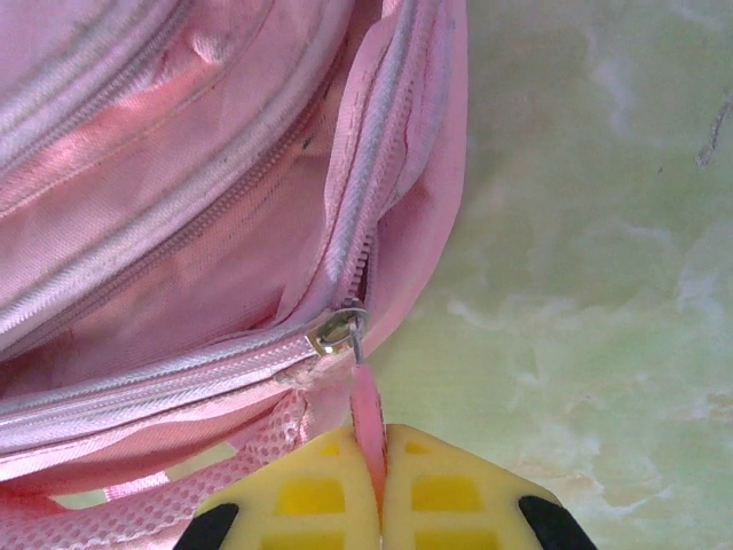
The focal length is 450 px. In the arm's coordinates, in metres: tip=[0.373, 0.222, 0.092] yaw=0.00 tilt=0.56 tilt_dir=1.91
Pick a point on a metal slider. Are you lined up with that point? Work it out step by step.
Metal slider: pixel (338, 327)
Spot straight below the gripper: (419, 388)
Gap right in the image ≈ -0.010 m
Gap up in the image ≈ 0.025 m
Image right, in the arm's axes = (cos(yaw), sin(yaw)) = (cos(0.00), sin(0.00)) = (1.000, 0.000)
Image up, in the arm's axes = (-sin(yaw), cos(yaw)) = (0.000, 1.000)
Move = gap right * image right + gap up * image up = -0.010 * (1.000, 0.000) + 0.025 * (0.000, 1.000) = (-0.010, 0.025) m
Target = tip + move = (0.373, 0.222) + (-0.010, 0.025) = (0.363, 0.247) m
Length of the move = sqrt((-0.010)^2 + 0.025^2) = 0.027 m
Lined up (within 0.02 m)? 0.027 >= 0.02, so no
